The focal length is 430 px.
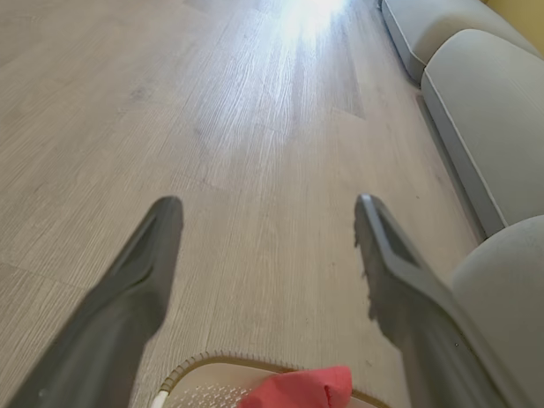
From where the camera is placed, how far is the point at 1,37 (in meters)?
0.964

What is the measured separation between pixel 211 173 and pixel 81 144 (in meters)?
0.258

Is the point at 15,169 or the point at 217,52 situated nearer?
the point at 15,169

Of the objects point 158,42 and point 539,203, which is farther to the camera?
point 158,42

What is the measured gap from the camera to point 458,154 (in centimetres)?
132.8

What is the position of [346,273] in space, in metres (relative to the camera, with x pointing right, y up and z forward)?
(0.144, -0.134, 0.859)

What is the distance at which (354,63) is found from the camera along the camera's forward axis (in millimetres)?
1797

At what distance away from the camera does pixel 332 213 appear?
979 mm

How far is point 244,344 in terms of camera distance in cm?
66.3

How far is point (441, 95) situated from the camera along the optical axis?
152.9cm

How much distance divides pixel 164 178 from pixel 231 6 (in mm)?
1154

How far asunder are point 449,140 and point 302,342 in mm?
983

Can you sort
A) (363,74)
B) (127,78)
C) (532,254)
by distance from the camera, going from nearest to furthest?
1. (532,254)
2. (127,78)
3. (363,74)

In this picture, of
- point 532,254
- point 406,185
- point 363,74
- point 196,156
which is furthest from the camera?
point 363,74

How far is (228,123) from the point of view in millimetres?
1078

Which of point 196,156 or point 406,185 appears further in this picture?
point 406,185

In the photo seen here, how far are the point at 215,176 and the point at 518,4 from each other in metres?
2.286

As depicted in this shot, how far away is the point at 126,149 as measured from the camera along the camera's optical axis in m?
0.864

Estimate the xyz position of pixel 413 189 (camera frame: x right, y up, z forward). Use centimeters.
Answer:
(39.5, 4.1, 120.7)

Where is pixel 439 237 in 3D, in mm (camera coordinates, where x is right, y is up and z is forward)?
(419, -83, 1087)

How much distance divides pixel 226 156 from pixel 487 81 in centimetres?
89.1

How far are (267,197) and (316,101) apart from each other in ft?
1.847

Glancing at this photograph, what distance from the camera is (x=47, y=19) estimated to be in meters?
1.097
